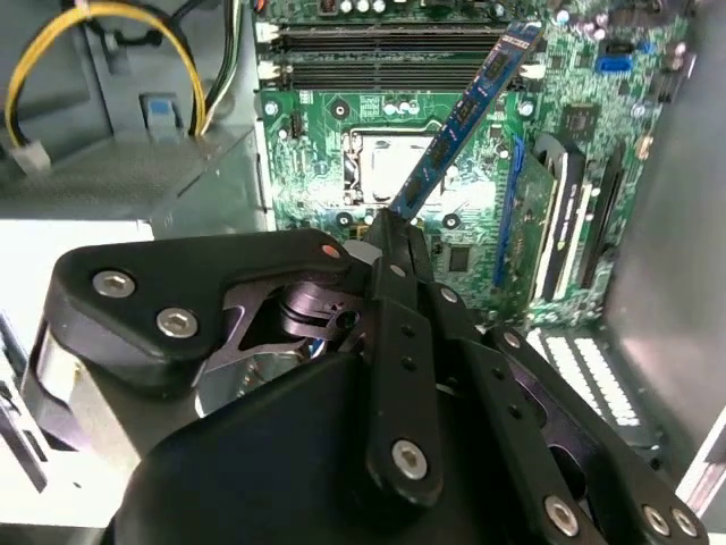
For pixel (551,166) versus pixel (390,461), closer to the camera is pixel (390,461).
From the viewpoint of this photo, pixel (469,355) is 9.9 centimetres away.
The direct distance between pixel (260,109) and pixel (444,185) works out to 13.0 centimetres.
